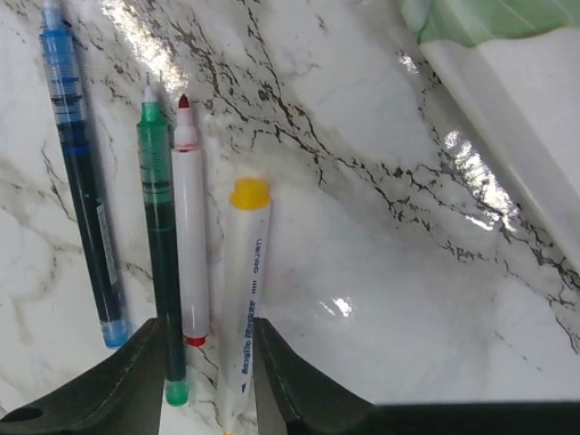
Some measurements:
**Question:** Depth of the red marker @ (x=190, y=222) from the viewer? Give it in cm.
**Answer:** Depth: 14.6 cm.

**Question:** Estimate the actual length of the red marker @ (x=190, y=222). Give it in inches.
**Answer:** It's about 3.4 in long.

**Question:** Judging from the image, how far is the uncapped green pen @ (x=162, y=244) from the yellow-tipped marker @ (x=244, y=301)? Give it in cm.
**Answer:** Close to 3.3 cm.

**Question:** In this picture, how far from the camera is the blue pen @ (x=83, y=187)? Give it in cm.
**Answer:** It's roughly 14.5 cm from the lens.

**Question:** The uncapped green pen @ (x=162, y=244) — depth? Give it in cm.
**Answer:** The uncapped green pen @ (x=162, y=244) sits about 14.9 cm away.

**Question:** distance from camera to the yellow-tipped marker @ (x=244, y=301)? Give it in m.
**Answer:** 0.151 m.

